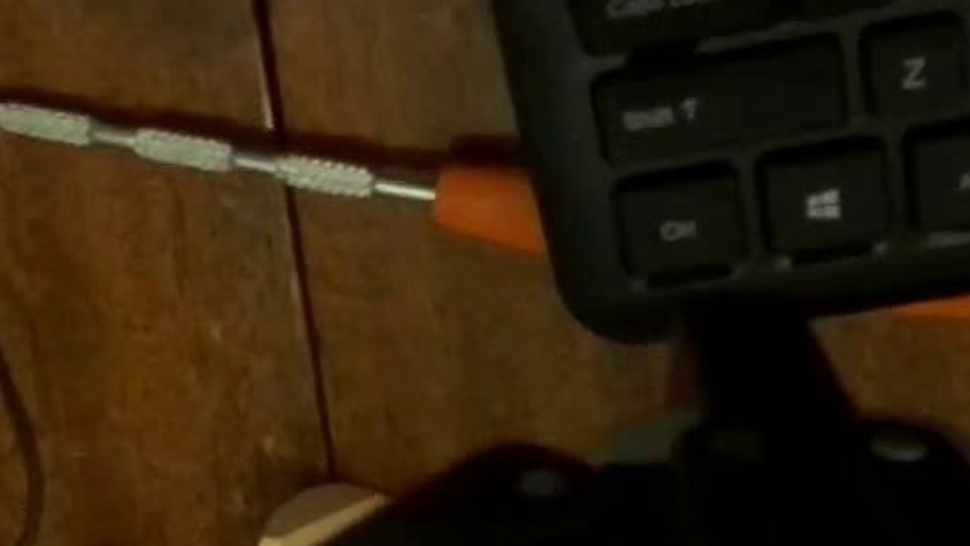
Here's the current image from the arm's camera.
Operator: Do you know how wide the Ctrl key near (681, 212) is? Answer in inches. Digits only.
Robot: 0.8
